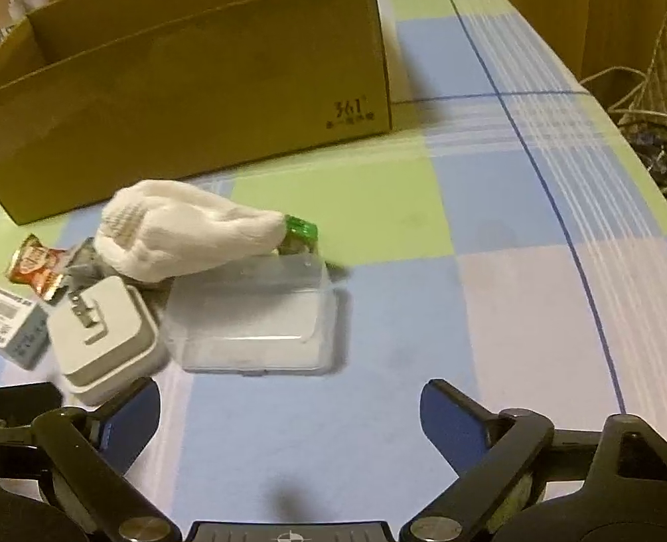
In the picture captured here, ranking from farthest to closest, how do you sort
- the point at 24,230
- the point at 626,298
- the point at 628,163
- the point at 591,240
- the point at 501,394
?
1. the point at 24,230
2. the point at 628,163
3. the point at 591,240
4. the point at 626,298
5. the point at 501,394

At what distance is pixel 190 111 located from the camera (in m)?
0.330

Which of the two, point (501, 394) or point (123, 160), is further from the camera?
point (123, 160)

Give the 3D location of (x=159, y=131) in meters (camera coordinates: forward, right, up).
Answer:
(0.339, -0.126, 0.103)

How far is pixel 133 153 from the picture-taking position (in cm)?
34.8

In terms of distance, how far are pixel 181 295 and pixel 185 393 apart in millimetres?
62

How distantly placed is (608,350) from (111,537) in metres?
0.255

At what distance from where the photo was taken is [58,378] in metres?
0.270

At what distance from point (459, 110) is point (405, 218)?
13.3 cm

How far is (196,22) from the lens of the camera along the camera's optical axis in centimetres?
28.0

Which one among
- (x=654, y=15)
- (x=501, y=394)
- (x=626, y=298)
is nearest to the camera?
(x=501, y=394)

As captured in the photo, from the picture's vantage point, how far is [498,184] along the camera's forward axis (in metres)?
0.327

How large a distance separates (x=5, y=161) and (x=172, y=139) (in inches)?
5.57

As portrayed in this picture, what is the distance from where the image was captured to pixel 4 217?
15.52 inches

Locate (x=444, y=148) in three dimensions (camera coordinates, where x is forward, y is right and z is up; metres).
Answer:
(0.358, 0.084, 0.091)

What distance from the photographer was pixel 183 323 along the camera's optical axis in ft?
0.916

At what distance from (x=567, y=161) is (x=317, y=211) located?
0.189m

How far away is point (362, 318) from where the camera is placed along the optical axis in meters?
0.274

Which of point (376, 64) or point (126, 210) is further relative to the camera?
point (376, 64)

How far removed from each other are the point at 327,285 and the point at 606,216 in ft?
0.627

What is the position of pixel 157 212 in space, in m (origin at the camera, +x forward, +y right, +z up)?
(0.238, -0.088, 0.030)

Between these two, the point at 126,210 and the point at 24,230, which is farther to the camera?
the point at 24,230

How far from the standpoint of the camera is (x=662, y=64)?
707 millimetres
